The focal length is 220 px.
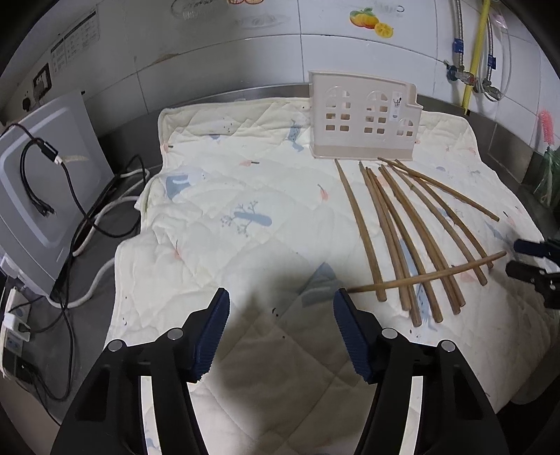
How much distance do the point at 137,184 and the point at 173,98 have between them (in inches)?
7.49

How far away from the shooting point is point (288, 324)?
6.23 inches

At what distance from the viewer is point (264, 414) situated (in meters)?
0.11

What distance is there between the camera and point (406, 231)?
0.21 meters

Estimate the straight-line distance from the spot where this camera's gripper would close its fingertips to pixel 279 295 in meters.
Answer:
0.05

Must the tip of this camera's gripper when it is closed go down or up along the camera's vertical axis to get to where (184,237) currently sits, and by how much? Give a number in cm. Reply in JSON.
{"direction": "up", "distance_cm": 3.5}

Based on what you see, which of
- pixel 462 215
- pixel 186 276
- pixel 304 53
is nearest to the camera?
pixel 186 276

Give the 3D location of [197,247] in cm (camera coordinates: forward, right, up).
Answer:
(21.7, -8.7, -1.0)

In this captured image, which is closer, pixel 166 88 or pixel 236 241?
pixel 236 241

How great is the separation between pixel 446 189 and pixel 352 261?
21.9 cm

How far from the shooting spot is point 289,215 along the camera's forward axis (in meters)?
0.24

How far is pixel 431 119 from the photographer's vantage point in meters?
0.35

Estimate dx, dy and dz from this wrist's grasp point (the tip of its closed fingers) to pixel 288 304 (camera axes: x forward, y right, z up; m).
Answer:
(0.040, 0.008, -0.020)

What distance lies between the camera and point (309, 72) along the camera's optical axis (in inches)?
9.66

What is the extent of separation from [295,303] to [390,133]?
0.988 feet

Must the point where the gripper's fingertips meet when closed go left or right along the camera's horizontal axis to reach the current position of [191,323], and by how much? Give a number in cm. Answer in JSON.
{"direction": "left", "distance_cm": 4.0}

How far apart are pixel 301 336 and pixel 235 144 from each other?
1.106 feet

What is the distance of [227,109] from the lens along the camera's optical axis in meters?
0.33

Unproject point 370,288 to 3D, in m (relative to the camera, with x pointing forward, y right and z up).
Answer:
(0.171, 0.079, -0.044)

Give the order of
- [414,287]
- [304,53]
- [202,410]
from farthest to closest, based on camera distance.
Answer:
[304,53], [414,287], [202,410]

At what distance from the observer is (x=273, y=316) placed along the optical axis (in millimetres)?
164

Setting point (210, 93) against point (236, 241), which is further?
point (210, 93)

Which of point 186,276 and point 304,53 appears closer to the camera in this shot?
point 186,276

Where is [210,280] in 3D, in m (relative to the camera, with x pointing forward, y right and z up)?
(0.190, -0.064, -0.040)

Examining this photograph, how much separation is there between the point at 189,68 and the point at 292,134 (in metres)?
0.25

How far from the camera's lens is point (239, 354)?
0.14 metres

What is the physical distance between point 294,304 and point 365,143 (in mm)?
275
